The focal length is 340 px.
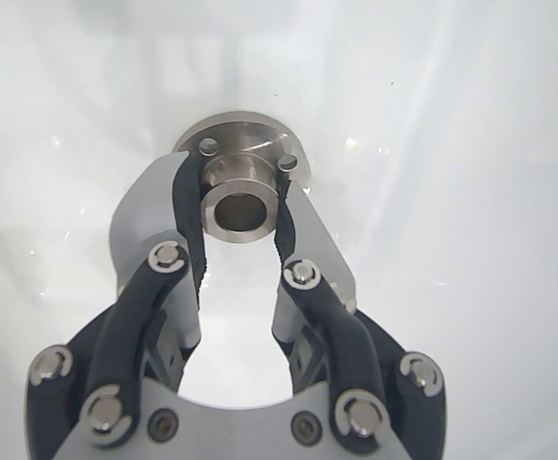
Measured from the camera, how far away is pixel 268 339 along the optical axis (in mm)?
224

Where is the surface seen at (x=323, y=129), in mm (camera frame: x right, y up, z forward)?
(17, 38, 126)

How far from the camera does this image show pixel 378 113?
12.5cm

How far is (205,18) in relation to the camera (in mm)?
93

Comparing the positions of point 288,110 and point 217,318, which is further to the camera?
point 217,318

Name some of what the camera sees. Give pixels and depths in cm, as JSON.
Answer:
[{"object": "metal flanged bushing", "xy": [245, 139], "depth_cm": 11.8}]

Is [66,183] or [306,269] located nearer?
[306,269]

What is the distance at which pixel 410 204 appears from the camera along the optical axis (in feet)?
0.525

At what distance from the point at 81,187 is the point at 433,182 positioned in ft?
0.488

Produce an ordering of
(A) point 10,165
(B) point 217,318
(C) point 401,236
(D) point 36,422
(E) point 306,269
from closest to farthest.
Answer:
(D) point 36,422 → (E) point 306,269 → (A) point 10,165 → (C) point 401,236 → (B) point 217,318

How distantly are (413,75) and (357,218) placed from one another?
2.58 inches

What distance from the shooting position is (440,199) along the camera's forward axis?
0.161 meters

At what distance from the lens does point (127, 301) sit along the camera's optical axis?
0.250 ft

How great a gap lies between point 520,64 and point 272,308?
158mm

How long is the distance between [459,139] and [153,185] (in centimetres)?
11.9

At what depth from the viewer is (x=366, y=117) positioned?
12.6cm

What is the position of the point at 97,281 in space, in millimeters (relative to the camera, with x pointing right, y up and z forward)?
(-92, -27, 166)

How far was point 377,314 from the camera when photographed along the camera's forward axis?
220mm
